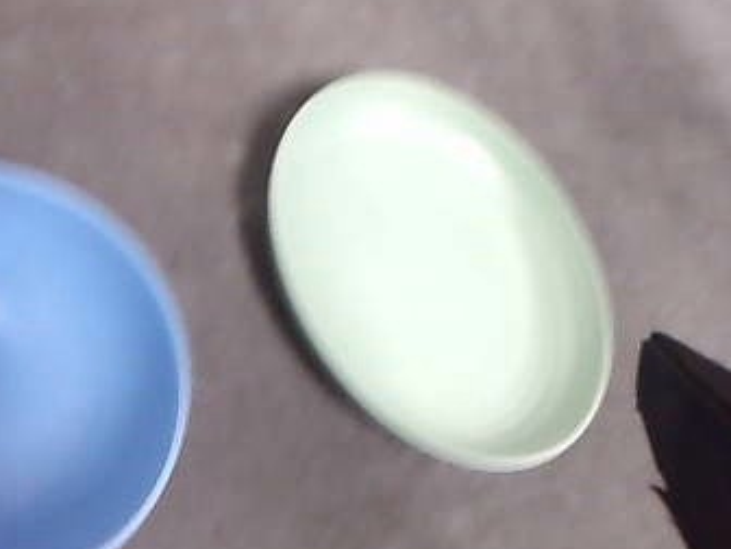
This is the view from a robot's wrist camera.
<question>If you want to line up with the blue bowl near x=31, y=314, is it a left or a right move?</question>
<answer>I'd say left.</answer>
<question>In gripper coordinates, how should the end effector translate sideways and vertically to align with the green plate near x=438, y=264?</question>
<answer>Shift 7.9 cm right and 16.5 cm down.</answer>
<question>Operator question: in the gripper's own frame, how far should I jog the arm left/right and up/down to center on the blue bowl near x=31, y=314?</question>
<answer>Move the gripper 9.2 cm left and 12.1 cm down.</answer>
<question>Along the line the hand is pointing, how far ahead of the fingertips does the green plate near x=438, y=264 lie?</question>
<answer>About 33.3 cm.</answer>
